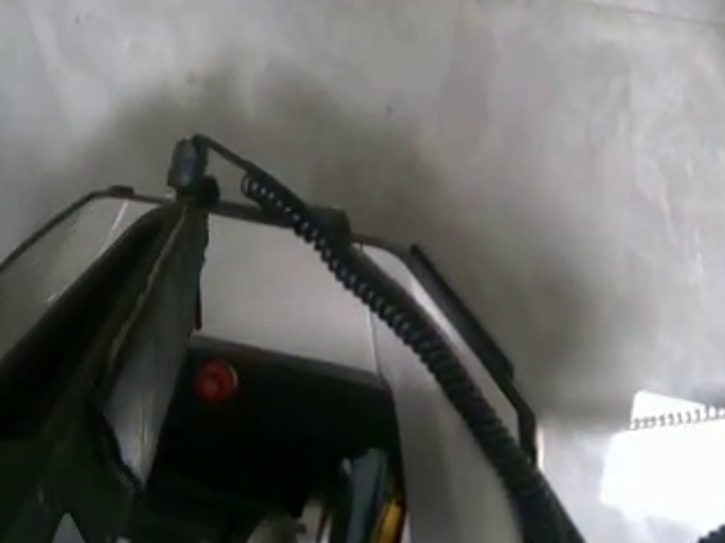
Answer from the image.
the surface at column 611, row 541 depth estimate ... 75.9 cm
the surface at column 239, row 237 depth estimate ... 53.5 cm
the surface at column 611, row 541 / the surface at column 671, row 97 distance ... 45.5 cm
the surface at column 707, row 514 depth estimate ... 73.1 cm
